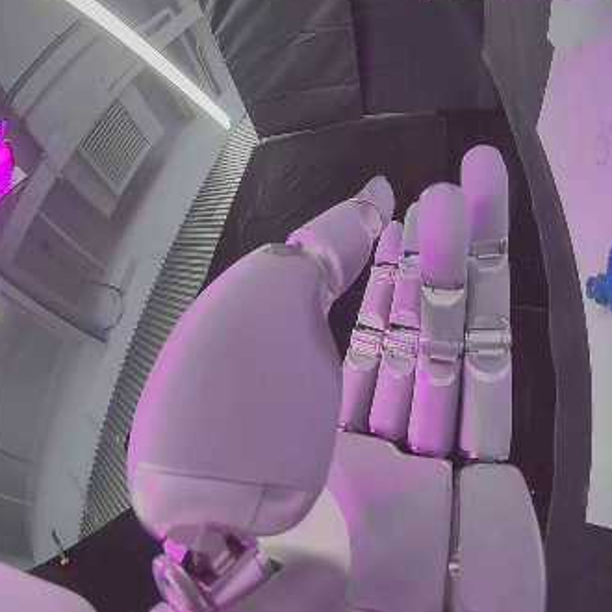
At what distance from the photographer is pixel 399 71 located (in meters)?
0.998

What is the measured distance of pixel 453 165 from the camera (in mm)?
942

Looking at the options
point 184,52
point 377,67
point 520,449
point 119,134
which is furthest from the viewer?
point 184,52

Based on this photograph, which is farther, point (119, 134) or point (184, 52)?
point (184, 52)

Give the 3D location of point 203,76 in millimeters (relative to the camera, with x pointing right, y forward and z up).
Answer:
(-1025, 1927, 1749)

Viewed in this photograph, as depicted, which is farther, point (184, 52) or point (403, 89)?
point (184, 52)

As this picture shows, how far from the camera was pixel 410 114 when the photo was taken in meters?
1.154

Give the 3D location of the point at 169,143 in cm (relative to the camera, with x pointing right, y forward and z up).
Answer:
(-110.9, 169.1, 102.1)

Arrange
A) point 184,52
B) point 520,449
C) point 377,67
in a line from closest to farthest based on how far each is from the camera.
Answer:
1. point 520,449
2. point 377,67
3. point 184,52

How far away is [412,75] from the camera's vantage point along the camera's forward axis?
0.993 m

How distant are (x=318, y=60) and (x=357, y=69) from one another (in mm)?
203

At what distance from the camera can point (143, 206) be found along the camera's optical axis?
1604 millimetres

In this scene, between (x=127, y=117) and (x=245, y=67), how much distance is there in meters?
0.966

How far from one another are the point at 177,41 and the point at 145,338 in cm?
219.9

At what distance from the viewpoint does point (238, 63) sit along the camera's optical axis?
43.22 inches

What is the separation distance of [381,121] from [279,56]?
2.035ft

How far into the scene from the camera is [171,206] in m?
1.694

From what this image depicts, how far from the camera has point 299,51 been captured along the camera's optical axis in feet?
3.305

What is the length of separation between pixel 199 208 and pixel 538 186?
1.785 metres

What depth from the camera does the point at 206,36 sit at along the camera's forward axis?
69.38 inches

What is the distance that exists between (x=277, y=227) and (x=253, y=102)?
68.4 centimetres

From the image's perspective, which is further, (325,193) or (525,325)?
(325,193)

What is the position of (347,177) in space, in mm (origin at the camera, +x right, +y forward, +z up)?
(200, 1142, 498)
